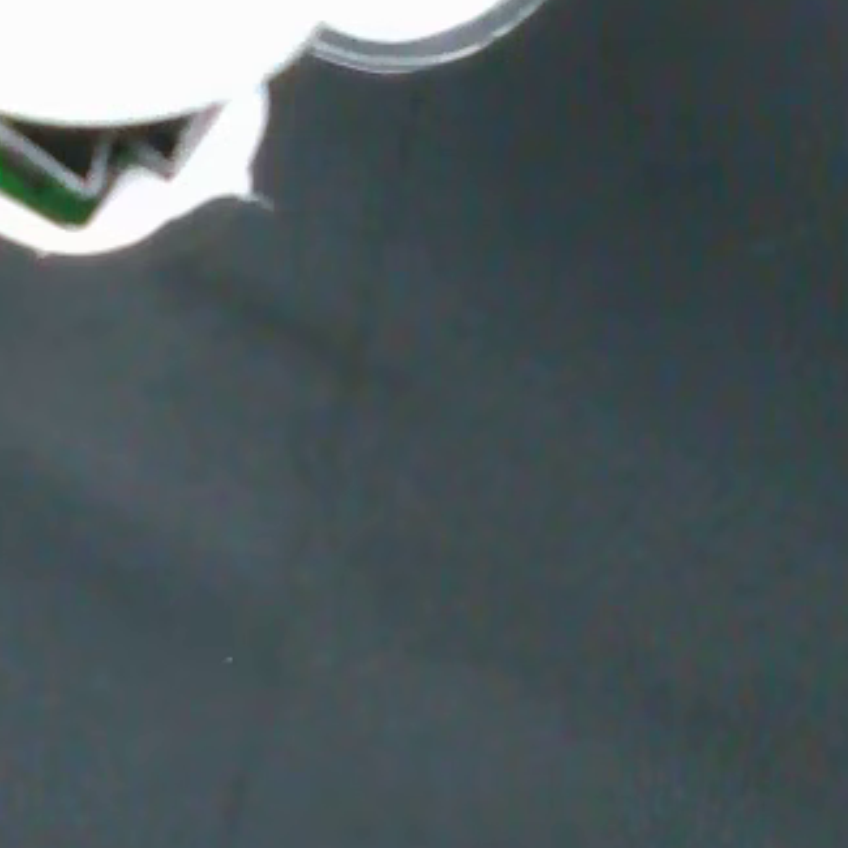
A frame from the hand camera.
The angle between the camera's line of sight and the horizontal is 48°.
